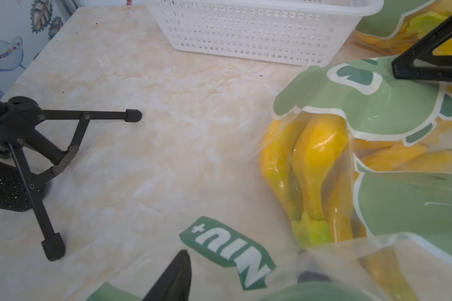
Question: If something struck the green zip strip located at (319, 298) on its left as seen in the photo, would the green zip strip located at (319, 298) move toward the edge or the middle of the frame?
A) the edge
B) the middle
Answer: A

Question: Within the frame, could more equal-width items be lined up side by side to the left of the green zip strip located at (319, 298) than to its right?
A) no
B) yes
Answer: B

